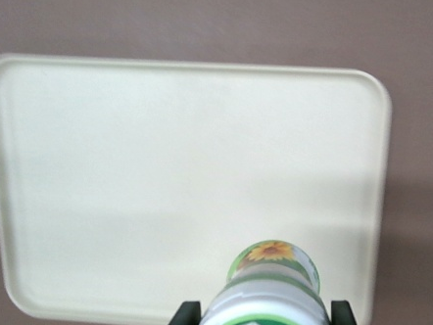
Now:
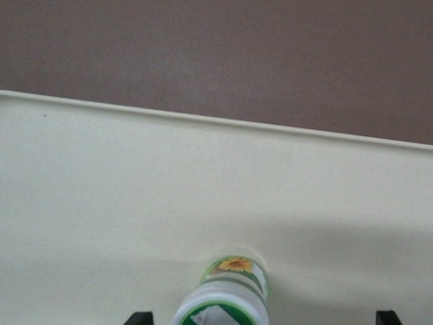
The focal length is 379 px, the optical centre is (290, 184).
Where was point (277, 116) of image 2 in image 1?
[215, 56]
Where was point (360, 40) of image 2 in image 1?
out of view
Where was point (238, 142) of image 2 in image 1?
[187, 80]
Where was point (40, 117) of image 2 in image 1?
[41, 74]
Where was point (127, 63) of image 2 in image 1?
[97, 24]
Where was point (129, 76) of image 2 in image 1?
[100, 35]
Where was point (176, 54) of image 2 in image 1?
[132, 13]
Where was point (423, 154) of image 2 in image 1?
[336, 77]
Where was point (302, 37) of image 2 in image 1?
out of view
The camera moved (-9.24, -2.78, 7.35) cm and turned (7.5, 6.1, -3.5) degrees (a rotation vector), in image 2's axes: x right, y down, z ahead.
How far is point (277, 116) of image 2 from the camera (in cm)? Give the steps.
Same point in image 1: (215, 56)
Lens distortion: small
Corrected for the turn = (215, 56) rotated by (-7.5, -6.1, 3.5) degrees = (182, 101)
Shift in x = 182 − 277 = -95 px
Pixels from centre = 182 − 290 = -108 px
Depth = (focal length × move right − pixels from centre × move ahead) / shift = (379 × (-9.24) − (-108) × 7.35) / (-95) = (-3501.96 − (-793.8)) / (-95) = -2708.16 / (-95) = 28.5 cm
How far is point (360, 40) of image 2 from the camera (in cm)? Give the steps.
Same point in image 1: out of view, so can't triangulate
Depth by eye ≈ 28.1 cm
